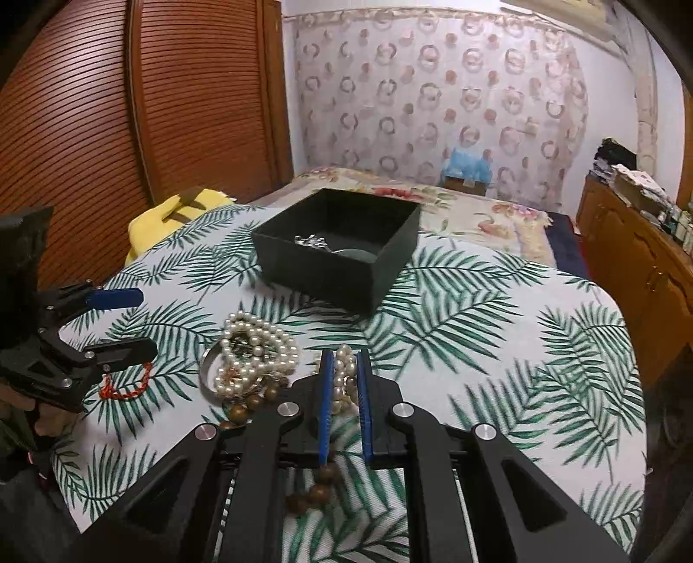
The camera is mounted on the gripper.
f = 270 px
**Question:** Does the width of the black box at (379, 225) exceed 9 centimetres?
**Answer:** yes

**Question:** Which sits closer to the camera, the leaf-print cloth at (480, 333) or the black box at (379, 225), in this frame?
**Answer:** leaf-print cloth

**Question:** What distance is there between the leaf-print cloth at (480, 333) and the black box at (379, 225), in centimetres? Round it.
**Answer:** 17

